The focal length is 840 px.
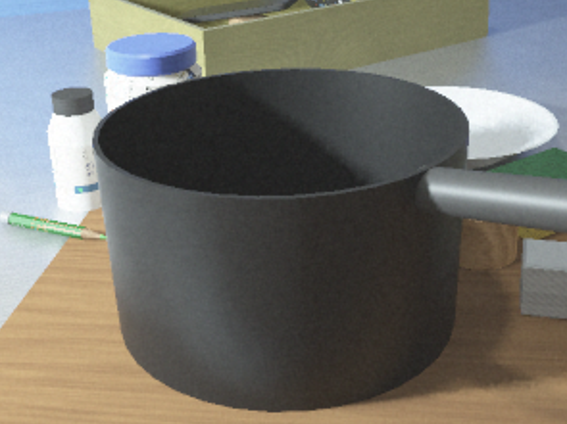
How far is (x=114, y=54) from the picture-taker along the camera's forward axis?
1.735 ft

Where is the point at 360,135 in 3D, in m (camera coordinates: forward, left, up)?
(0.542, -0.049, 0.050)

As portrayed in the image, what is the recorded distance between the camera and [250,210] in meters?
0.366

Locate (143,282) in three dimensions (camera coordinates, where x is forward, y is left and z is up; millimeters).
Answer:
(415, 69, -35)

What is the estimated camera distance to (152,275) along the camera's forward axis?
40.6 centimetres

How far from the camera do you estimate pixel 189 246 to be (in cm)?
38.4

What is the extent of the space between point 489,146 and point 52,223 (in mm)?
358

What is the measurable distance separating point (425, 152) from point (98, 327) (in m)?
0.217

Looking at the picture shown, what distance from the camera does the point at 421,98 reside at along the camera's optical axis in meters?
0.497

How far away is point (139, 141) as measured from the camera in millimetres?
504

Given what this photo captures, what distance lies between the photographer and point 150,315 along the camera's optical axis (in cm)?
42.1

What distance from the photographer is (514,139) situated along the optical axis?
0.710m

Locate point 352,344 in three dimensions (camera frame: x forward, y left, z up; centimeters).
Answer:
(40.4, -3.2, -6.2)

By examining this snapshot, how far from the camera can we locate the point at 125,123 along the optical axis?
488 millimetres
